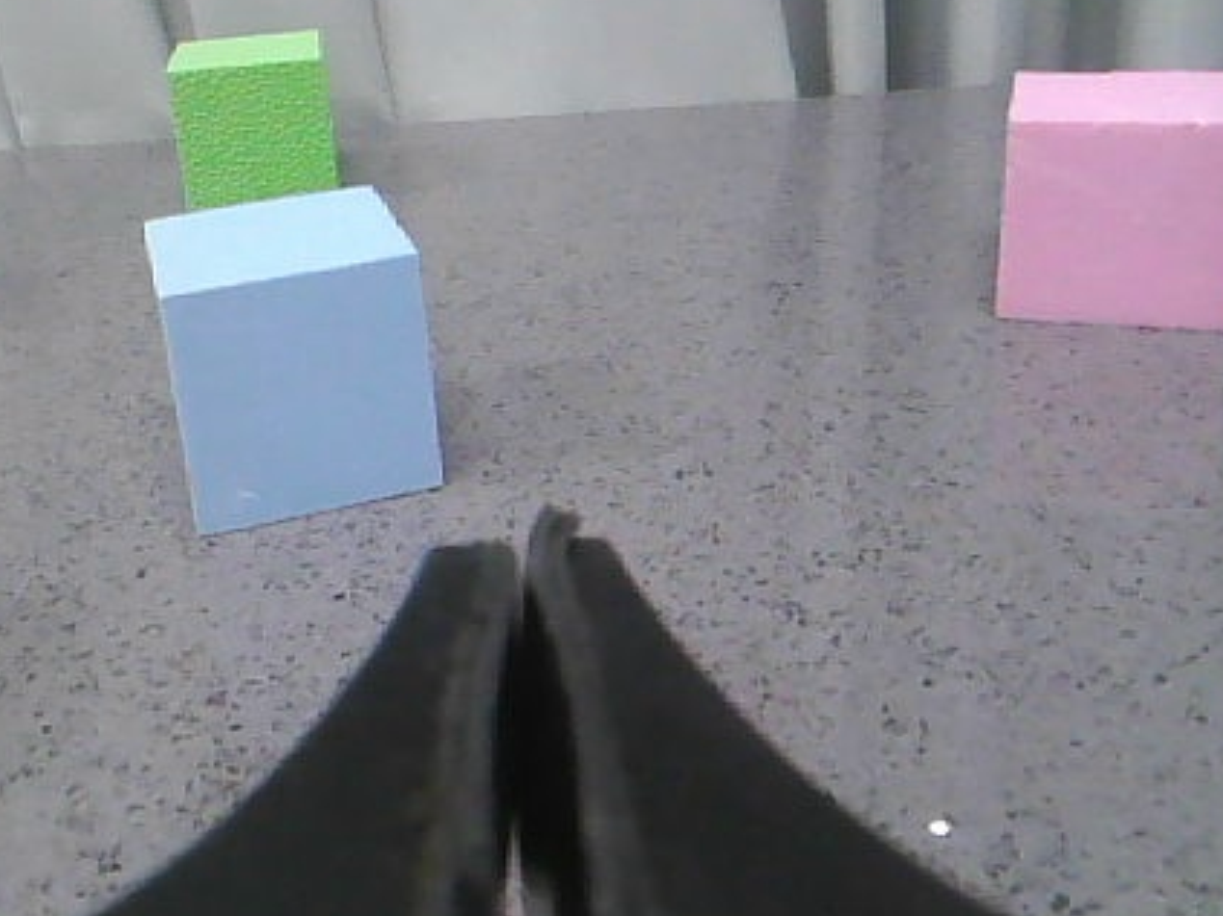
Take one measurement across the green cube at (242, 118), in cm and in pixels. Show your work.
Real size ~ 5.8 cm
Endpoints: (178, 127), (327, 107)
Apparent size = sqrt((327 - 178)**2 + (127 - 107)**2) = 150 px
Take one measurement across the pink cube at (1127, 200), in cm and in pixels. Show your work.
Real size ~ 7.5 cm
Endpoints: (1121, 322), (1135, 73)
Apparent size = sqrt((1135 - 1121)**2 + (322 - 73)**2) = 249 px
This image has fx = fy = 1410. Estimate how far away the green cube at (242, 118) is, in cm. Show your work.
Depth = focal length * real size / apparent size = 1410 * 5.8 / 150 = 54.5 cm
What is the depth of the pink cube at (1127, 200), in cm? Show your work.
Depth = focal length * real size / apparent size = 1410 * 7.5 / 249 = 42.5 cm
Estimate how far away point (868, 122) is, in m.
0.64
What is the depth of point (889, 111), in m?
0.66
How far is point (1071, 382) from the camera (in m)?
0.38
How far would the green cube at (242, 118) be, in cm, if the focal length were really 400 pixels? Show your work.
Depth = focal length * real size / apparent size = 400 * 5.8 / 150 = 15.5 cm
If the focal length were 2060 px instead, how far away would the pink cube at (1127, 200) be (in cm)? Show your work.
Depth = focal length * real size / apparent size = 2060 * 7.5 / 249 = 62.0 cm
